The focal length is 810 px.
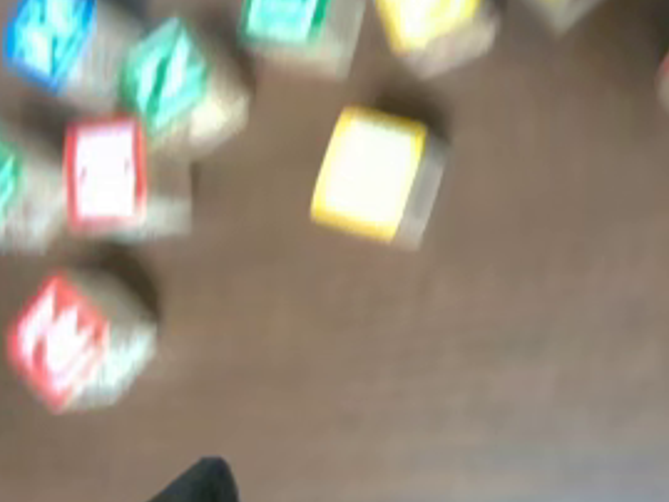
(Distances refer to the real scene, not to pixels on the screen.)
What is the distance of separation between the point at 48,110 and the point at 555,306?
0.214 metres

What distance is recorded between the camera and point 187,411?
1.003ft

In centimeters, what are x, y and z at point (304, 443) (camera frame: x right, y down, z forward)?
(-0.9, 6.6, 28.8)

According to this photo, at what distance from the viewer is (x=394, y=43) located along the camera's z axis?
0.288 metres

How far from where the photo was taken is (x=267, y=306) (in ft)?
0.975

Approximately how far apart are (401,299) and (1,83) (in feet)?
0.626

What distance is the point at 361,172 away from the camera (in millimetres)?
255

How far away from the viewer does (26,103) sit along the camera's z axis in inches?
13.62

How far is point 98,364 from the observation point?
29.3cm

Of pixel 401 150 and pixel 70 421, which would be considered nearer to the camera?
pixel 401 150

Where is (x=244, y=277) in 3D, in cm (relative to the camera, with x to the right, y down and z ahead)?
(-3.0, 0.9, 30.2)

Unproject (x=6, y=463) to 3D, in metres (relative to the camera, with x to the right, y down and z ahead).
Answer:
(-0.120, 0.079, 0.333)

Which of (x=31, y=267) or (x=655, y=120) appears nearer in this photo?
(x=655, y=120)

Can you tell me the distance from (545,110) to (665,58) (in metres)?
0.043

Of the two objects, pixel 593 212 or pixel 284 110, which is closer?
pixel 593 212

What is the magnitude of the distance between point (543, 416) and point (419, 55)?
0.127 m

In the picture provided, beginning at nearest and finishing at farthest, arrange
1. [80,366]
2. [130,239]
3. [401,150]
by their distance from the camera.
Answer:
1. [401,150]
2. [80,366]
3. [130,239]

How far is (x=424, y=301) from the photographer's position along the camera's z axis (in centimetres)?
27.5

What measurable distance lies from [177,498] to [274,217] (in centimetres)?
21.6

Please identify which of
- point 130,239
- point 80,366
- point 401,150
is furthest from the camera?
point 130,239

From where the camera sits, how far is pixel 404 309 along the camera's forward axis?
278 mm

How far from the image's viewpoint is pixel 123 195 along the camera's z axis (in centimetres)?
28.8

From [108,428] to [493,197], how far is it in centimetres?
16.5
